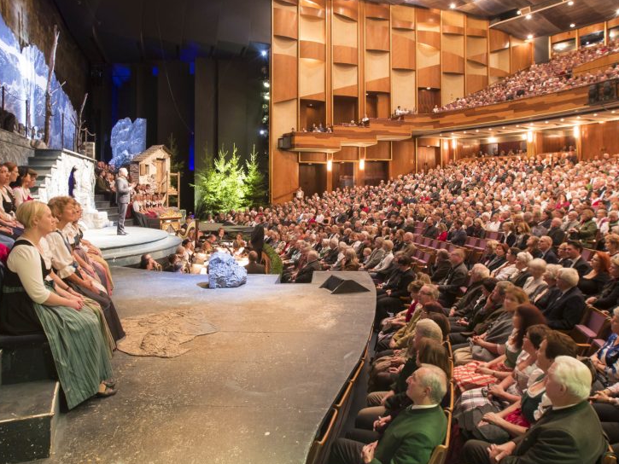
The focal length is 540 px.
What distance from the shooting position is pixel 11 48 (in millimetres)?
9366

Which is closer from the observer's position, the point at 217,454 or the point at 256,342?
the point at 217,454

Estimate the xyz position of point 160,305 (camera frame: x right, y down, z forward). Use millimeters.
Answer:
(-1244, 616, 4461)

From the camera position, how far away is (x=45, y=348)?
7.91 feet

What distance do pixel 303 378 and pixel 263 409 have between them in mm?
426

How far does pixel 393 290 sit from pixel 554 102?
41.8 feet

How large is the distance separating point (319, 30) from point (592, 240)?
1651 centimetres

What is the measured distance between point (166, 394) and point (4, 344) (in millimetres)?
772

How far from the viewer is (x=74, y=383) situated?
96.1 inches

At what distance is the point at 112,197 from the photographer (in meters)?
12.8

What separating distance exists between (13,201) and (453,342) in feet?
12.4

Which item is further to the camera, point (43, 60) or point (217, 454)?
point (43, 60)

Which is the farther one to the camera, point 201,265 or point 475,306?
point 201,265

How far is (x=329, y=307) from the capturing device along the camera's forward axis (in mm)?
4549

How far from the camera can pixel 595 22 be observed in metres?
22.7

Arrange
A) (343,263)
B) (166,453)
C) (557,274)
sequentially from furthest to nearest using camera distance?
(343,263) → (557,274) → (166,453)

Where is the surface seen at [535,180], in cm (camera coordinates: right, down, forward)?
(551, -125, 1307)

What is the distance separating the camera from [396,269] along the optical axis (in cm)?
643

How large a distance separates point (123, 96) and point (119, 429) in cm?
1998

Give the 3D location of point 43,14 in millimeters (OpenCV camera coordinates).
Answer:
(-5921, -4841, 12005)

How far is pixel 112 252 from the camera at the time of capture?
22.2 ft

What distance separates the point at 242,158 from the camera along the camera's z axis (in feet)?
67.1

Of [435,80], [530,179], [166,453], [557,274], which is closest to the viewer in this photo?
[166,453]
